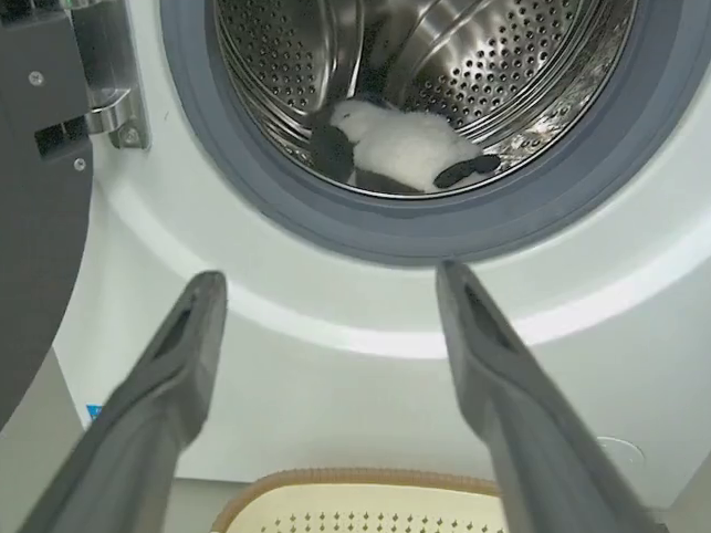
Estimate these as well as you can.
Between the point at <471, 508> and the point at <706, 37>, the nearer to the camera turns out to be the point at <706, 37>.
The distance of the point at <706, 37> from the point at <202, 79> is about 31.3 centimeters.
Given the point at <278, 368> and the point at <202, 79>, the farther one from the lens is the point at <278, 368>.
The point at <603, 280> has a depth from the camera of 42.8 centimeters.
Along the camera's viewing axis, the point at <516, 282> is 43.3 centimeters out.
The point at <603, 280> and the point at <516, 282> sit about 6.5 centimeters from each other.
Seen from the camera, the point at <134, 270> lies at a depth of 41.2 centimeters.
